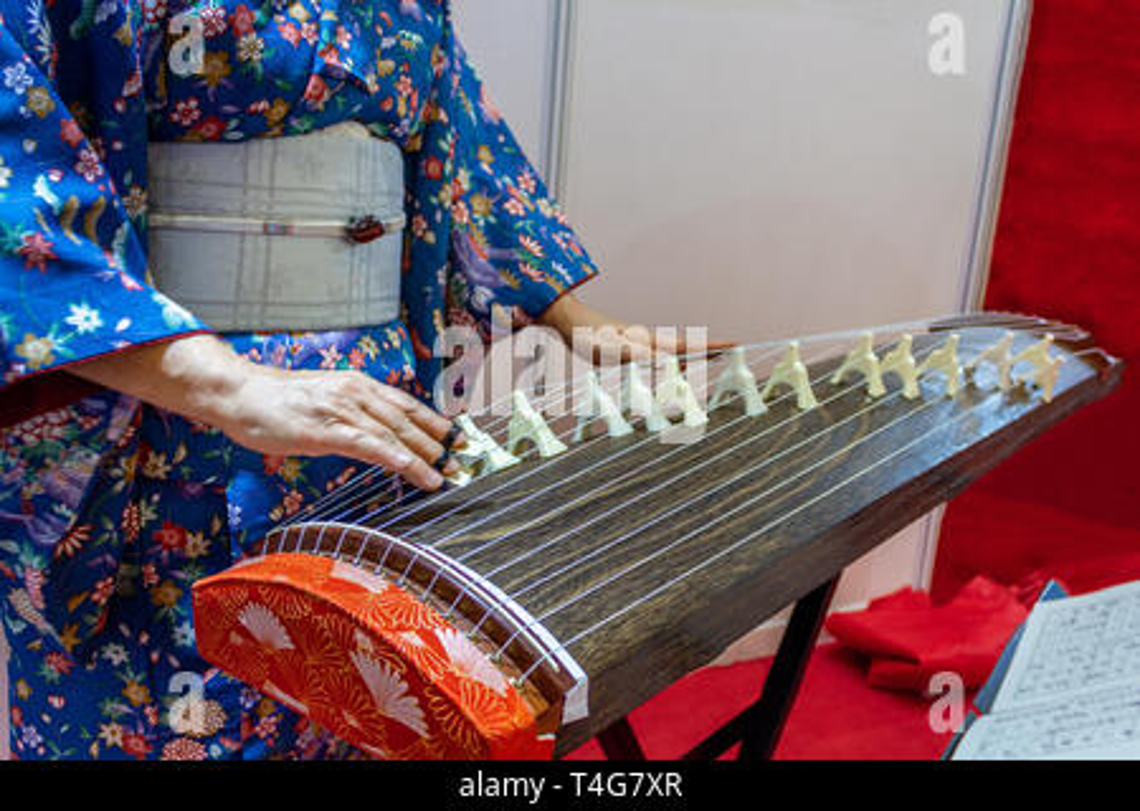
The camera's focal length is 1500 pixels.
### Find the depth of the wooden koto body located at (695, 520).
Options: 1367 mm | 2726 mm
1367 mm

